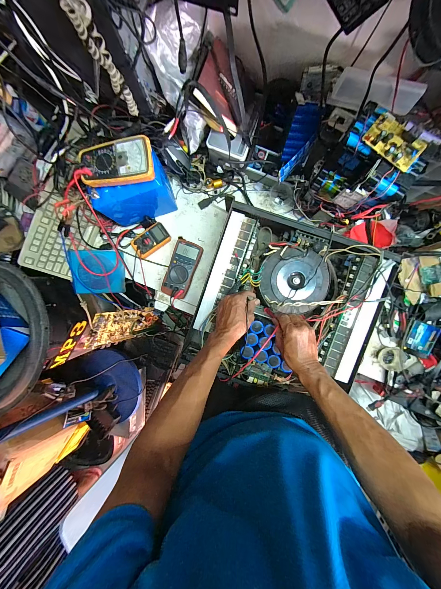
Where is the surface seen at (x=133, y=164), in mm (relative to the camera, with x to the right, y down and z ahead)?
(-190, -282, 489)

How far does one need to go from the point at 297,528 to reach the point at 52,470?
1.505 meters

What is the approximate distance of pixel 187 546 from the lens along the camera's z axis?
8.05 inches

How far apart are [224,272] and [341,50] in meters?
0.500

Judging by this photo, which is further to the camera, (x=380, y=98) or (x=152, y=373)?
(x=152, y=373)

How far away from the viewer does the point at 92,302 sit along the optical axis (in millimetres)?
874

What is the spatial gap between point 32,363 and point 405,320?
0.968 m

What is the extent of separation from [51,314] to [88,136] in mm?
512

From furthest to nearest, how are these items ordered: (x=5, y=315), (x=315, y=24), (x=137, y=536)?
(x=5, y=315) → (x=315, y=24) → (x=137, y=536)

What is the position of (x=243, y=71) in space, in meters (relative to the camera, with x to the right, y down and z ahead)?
(0.054, -0.525, 0.529)

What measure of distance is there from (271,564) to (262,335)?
41.5 cm

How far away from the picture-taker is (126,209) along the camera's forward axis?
27.13 inches

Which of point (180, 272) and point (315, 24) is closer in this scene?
point (315, 24)

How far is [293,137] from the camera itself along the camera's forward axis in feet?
1.771

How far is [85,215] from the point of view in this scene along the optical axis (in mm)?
661

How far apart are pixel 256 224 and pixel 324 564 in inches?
21.94

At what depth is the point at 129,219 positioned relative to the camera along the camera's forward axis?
70.4 centimetres

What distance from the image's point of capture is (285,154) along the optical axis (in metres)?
0.576

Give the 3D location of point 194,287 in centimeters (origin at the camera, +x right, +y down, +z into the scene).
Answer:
(-8.2, -2.3, 70.8)

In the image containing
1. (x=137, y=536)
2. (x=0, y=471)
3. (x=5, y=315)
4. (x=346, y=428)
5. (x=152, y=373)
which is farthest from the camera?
(x=152, y=373)

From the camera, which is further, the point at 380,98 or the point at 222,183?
the point at 222,183

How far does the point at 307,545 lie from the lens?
7.79 inches

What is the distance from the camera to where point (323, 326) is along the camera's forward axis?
567 mm
